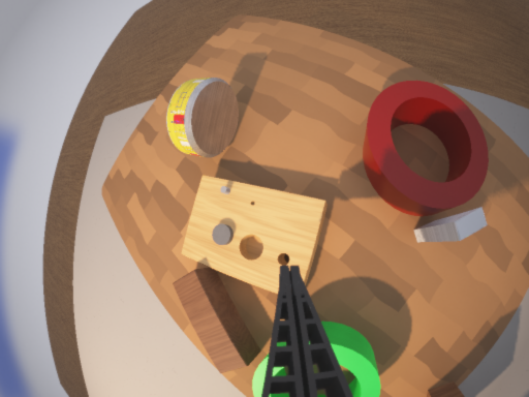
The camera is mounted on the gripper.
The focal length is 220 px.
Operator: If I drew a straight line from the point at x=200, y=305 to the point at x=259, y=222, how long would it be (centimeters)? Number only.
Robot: 9.7
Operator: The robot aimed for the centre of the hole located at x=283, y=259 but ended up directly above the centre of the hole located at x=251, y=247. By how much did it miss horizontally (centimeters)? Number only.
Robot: 3.2
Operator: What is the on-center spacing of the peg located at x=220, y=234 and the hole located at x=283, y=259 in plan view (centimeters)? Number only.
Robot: 6.2
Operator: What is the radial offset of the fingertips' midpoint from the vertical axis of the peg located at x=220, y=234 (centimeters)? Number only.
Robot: 7.7
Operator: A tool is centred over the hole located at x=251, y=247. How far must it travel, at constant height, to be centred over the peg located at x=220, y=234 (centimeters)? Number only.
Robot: 3.0
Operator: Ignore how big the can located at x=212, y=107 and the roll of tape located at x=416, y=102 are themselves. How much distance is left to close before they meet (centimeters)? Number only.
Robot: 14.2
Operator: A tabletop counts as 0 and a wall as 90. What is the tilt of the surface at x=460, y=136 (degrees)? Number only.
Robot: 90
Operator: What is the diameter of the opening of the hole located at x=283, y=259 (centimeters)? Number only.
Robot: 1.1
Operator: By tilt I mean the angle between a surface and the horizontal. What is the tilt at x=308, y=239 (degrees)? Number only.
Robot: 0
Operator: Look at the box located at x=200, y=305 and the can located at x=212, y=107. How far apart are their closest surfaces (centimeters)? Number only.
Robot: 11.1
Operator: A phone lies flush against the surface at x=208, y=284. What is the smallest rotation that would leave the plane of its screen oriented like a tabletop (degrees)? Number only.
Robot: 89
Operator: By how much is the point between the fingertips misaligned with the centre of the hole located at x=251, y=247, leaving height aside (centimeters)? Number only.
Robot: 4.8
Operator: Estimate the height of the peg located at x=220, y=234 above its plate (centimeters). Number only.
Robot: 0.6
